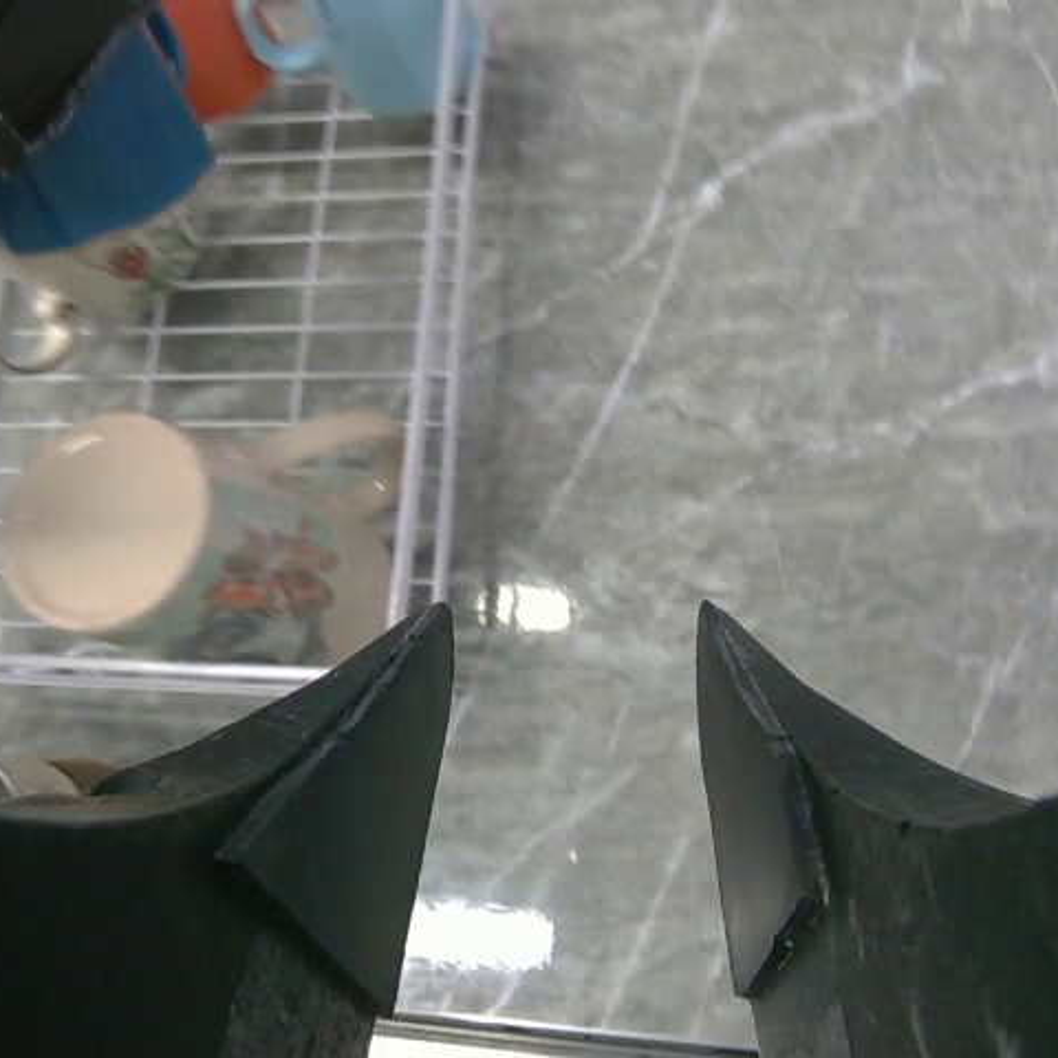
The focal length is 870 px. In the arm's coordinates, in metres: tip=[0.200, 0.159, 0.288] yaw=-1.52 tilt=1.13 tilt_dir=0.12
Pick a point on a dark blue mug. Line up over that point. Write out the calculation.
Dark blue mug: pixel (131, 148)
Going straight down, the gripper lands at: (678, 707)
Gap right in the image: about -0.164 m
Gap up in the image: about 0.170 m
Image right, in the arm's axes = (cos(yaw), sin(yaw)) = (cos(-1.52), sin(-1.52)) = (0.051, -0.999)
Image up, in the arm's axes = (-sin(yaw), cos(yaw)) = (0.999, 0.051)
Move = gap right * image right + gap up * image up = -0.164 * (0.051, -0.999) + 0.170 * (0.999, 0.051) = (0.161, 0.173) m
Goal = tip + move = (0.200, 0.159) + (0.161, 0.173) = (0.361, 0.332) m
Length of the move = sqrt(0.161^2 + 0.173^2) = 0.236 m
Lined up already (within 0.02 m)? 0.236 >= 0.02, so no
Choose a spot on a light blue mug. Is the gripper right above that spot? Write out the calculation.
Light blue mug: pixel (380, 45)
Going straight down, the gripper lands at: (678, 707)
Gap right in the image: about -0.137 m
Gap up in the image: about 0.317 m
Image right, in the arm's axes = (cos(yaw), sin(yaw)) = (cos(-1.52), sin(-1.52)) = (0.051, -0.999)
Image up, in the arm's axes = (-sin(yaw), cos(yaw)) = (0.999, 0.051)
Move = gap right * image right + gap up * image up = -0.137 * (0.051, -0.999) + 0.317 * (0.999, 0.051) = (0.310, 0.153) m
Goal = tip + move = (0.200, 0.159) + (0.310, 0.153) = (0.510, 0.312) m
Length of the move = sqrt(0.310^2 + 0.153^2) = 0.346 m
Lined up (within 0.02 m)? 0.346 >= 0.02, so no
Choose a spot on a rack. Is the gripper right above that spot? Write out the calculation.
Rack: pixel (322, 307)
Going straight down, the gripper lands at: (678, 707)
Gap right in the image: about -0.204 m
Gap up in the image: about 0.228 m
Image right, in the arm's axes = (cos(yaw), sin(yaw)) = (cos(-1.52), sin(-1.52)) = (0.051, -0.999)
Image up, in the arm's axes = (-sin(yaw), cos(yaw)) = (0.999, 0.051)
Move = gap right * image right + gap up * image up = -0.204 * (0.051, -0.999) + 0.228 * (0.999, 0.051) = (0.217, 0.215) m
Goal = tip + move = (0.200, 0.159) + (0.217, 0.215) = (0.417, 0.374) m
Length of the move = sqrt(0.217^2 + 0.215^2) = 0.305 m
Lined up (within 0.02 m)? 0.305 >= 0.02, so no
